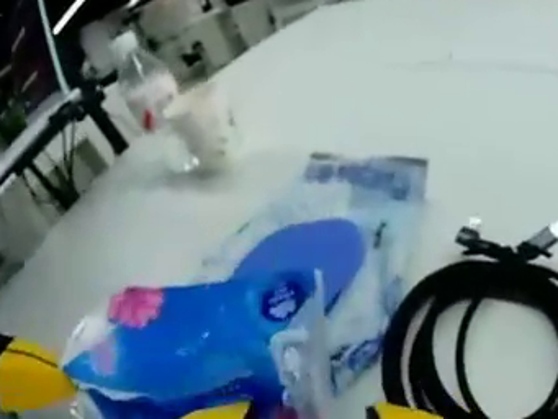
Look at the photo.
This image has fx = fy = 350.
- How much is the distance from the packet at (x=238, y=324) to the spot at (x=171, y=396)? Answer in a sentence.
- The packet at (x=238, y=324) and the spot at (x=171, y=396) sit about 42 mm from each other.
- camera to the spot at (x=264, y=185) distance pls
Answer in a sentence.
- The spot at (x=264, y=185) appears at a camera distance of 310 mm.
- From the camera's point of view, is the packet at (x=238, y=324) or the spot at (x=481, y=220) farther away? Answer in a sentence.
- Comparing the spot at (x=481, y=220) with the packet at (x=238, y=324), the object at greater depth is the spot at (x=481, y=220).
- What's the camera's distance to the spot at (x=164, y=351)? Answer in a sentence.
- In camera coordinates, the spot at (x=164, y=351) has a depth of 141 mm.
- Estimate how far from the lens the spot at (x=354, y=23) is. Answer in a sentence.
- Seen from the camera, the spot at (x=354, y=23) lies at a depth of 670 mm.
